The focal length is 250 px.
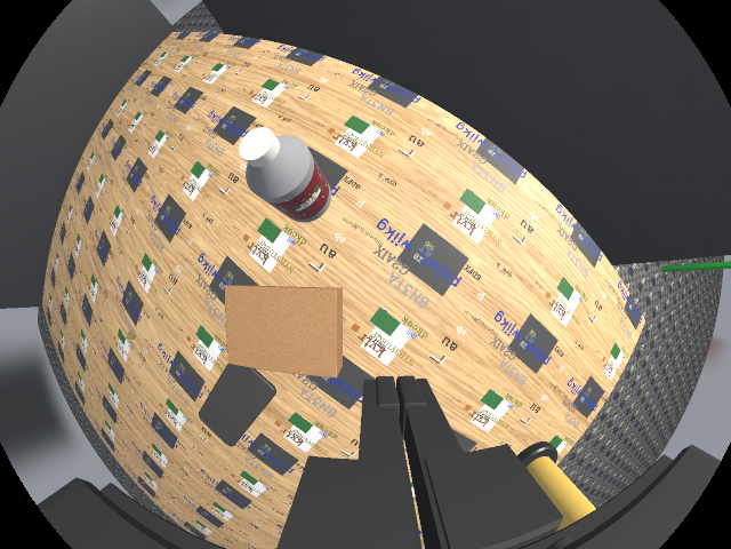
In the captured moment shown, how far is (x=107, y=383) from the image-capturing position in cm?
32.2

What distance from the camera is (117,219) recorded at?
32.6 cm

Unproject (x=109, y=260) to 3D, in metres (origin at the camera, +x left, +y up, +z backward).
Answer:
(0.537, 0.030, -0.325)

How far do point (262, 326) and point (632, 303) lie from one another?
57.7 centimetres

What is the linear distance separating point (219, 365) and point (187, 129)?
0.405m

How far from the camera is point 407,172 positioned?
0.942 ft

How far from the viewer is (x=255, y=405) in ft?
0.933

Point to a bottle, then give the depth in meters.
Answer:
(284, 174), 0.185 meters

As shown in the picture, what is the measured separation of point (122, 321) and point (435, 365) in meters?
0.559

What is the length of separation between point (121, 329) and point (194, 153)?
368mm

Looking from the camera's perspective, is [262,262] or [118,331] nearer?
[262,262]

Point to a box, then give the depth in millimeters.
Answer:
[284, 328], 251 millimeters

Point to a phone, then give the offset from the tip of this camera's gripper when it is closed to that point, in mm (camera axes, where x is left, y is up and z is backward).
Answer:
[235, 402], offset (193, -132, -195)

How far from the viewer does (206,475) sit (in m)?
0.298

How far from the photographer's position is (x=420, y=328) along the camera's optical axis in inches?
11.07

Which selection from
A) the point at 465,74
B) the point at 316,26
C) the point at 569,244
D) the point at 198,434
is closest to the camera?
the point at 569,244

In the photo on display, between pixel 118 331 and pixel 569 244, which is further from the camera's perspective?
pixel 118 331

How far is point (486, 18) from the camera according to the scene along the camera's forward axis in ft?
0.639

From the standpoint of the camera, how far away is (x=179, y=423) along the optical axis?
0.303 meters

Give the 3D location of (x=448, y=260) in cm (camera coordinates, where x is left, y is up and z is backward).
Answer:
(-9.7, 1.7, -28.1)
